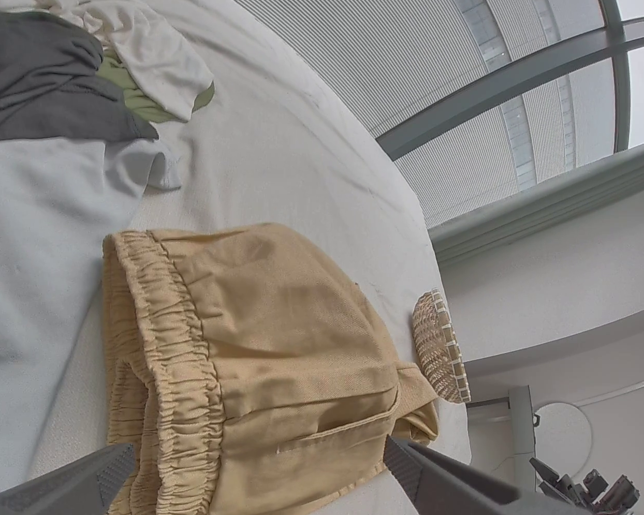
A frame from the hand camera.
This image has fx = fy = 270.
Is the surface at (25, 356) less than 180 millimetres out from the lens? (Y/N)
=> Y
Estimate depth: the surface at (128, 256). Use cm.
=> 13.1 centimetres
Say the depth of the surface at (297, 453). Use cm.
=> 11.8 centimetres
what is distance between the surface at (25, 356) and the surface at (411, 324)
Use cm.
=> 64.7 centimetres
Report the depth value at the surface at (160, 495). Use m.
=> 0.074 metres
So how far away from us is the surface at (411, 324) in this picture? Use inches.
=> 23.8 inches
